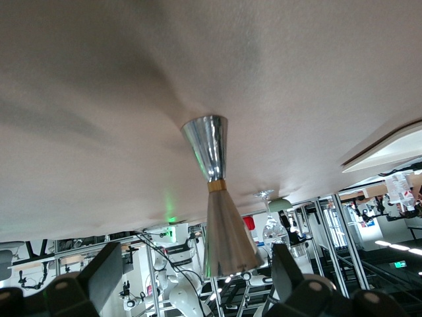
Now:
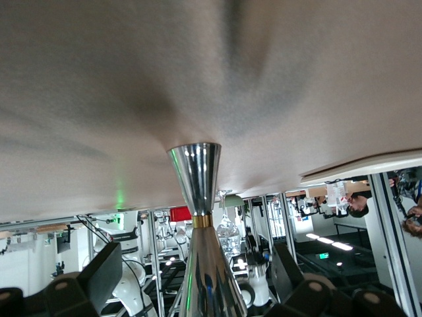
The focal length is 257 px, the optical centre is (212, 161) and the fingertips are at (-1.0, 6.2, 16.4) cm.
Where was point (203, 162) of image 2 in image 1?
[211, 133]
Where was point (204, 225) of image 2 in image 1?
[218, 189]
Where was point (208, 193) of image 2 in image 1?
[219, 161]
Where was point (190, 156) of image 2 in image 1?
[199, 129]
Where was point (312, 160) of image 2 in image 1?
[347, 134]
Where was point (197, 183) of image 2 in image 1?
[208, 152]
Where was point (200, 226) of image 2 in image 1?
[215, 189]
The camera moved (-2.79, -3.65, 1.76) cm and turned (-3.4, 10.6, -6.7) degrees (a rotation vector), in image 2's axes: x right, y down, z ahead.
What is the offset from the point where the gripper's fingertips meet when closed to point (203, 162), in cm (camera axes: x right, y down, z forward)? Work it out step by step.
Same point in image 1: (211, 133)
Lens distortion: small
Corrected for the turn = (211, 133) rotated by (3.4, -10.6, 6.7) degrees = (167, 114)
Parallax in y = 114 - 162 = -48 px
Pixels from centre = 114 - 161 = -47 px
Depth = (focal length × move down - pixels from centre × move ahead) / parallax = (257 × (-3.65) - (-47) × 1.76) / (-48) = (-938.05 - (-82.72)) / (-48) = -855.33 / (-48) = 17.8 cm
Right of the camera = (x - centre x) × depth / focal length = (203 - 212) × 17.8 / 257 = -0.6 cm
Down from the camera = (y - centre y) × depth / focal length = (162 - 161) × 17.8 / 257 = 0.1 cm
Offset = (right, down, depth) - fingertips = (-0.6, 0.1, 17.8) - (-1.0, 6.2, 16.4) = (0.4, -6.1, 1.4) cm
Between the fingers? no
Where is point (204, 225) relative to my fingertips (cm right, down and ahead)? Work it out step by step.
Same point in image 1: (218, 189)
Lens distortion: small
Corrected for the turn = (218, 189) rotated by (3.4, -10.6, 6.7) degrees = (168, 172)
Parallax in y = 172 - 225 = -53 px
Pixels from centre = 172 - 161 = 11 px
Depth = (focal length × move down - pixels from centre × move ahead) / parallax = (257 × (-3.65) - 11 × 1.76) / (-53) = (-938.05 - 19.36) / (-53) = -957.41 / (-53) = 18.1 cm
Right of the camera = (x - centre x) × depth / focal length = (204 - 212) × 18.1 / 257 = -0.6 cm
Down from the camera = (y - centre y) × depth / focal length = (225 - 161) × 18.1 / 257 = 4.5 cm
Offset = (right, down, depth) - fingertips = (-0.6, 4.5, 18.1) - (-1.0, 6.2, 16.4) = (0.4, -1.7, 1.7) cm
Between the fingers? no
